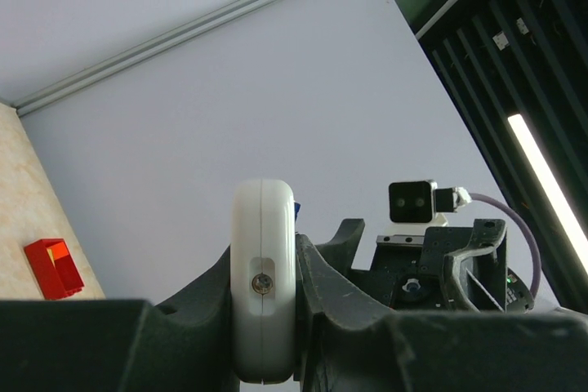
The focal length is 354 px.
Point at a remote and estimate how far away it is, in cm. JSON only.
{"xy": [263, 278], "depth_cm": 9.2}
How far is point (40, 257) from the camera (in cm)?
56.8
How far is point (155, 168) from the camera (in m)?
0.83
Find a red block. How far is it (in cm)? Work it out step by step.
Pixel: (53, 267)
Endpoints: (36, 276), (72, 260)
Size in the image = sqrt((72 - 36)^2 + (276 - 260)^2) = 39 px
Real size: about 6.3 cm
Distance from the camera = focal length * real size / size in the image = 354 * 6.3 / 39 = 57.2 cm
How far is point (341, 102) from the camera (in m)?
0.87
